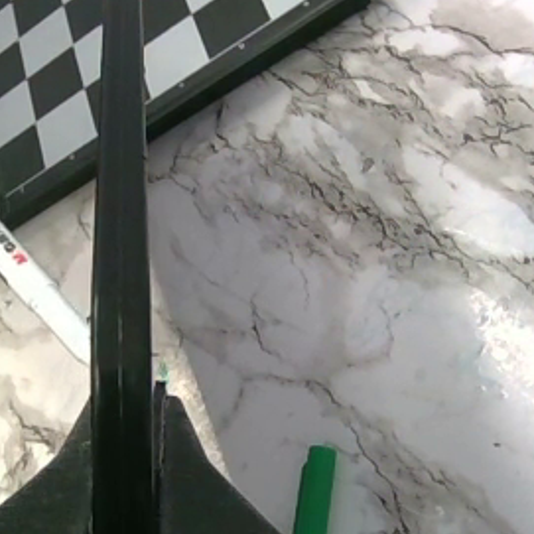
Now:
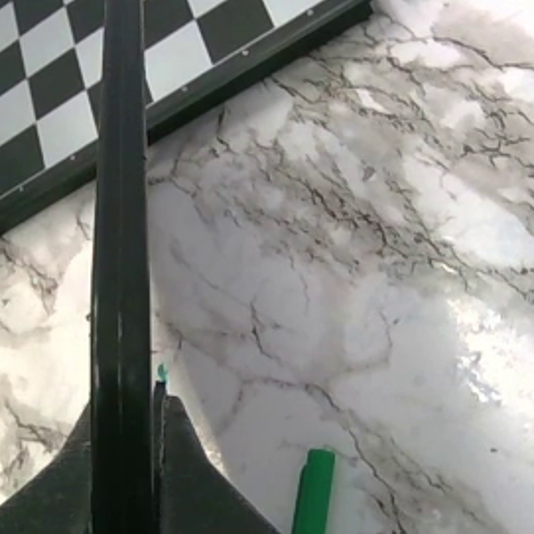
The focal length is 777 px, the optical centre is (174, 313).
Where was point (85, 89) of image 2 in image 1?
[84, 88]
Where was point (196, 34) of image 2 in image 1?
[192, 29]
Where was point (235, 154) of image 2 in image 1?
[234, 149]
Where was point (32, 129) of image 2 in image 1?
[32, 129]
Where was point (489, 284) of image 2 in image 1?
[491, 275]
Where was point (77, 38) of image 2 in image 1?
[76, 37]
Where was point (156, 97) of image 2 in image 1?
[154, 94]
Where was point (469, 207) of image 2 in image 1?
[470, 197]
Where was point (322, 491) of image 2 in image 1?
[323, 489]
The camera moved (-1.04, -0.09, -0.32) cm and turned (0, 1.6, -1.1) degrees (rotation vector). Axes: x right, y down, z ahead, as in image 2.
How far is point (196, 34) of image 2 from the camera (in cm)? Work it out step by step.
Match in image 1: (192, 29)
Lens distortion: small
With the camera's turn undone = (192, 29) rotated by (0, -1.6, 1.1) degrees = (176, 29)
Disparity in x = 176 - 196 = -20 px
Pixels from centre = 176 - 174 = 2 px
Depth = (focal length * move right - pixels from centre * move ahead) / disparity = (777 * (-1.04) - 2 * (-0.32)) / (-20) = (-808.08 - (-0.64)) / (-20) = -807.44 / (-20) = 40.4 cm
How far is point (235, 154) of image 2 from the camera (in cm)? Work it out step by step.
Match in image 1: (234, 149)
Lens distortion: small
With the camera's turn undone = (234, 149) rotated by (0, -1.6, 1.1) degrees = (215, 150)
Disparity in x = 215 - 235 = -20 px
Pixels from centre = 215 - 174 = 41 px
Depth = (focal length * move right - pixels from centre * move ahead) / disparity = (777 * (-1.04) - 41 * (-0.32)) / (-20) = (-808.08 - (-13.12)) / (-20) = -794.96 / (-20) = 39.7 cm
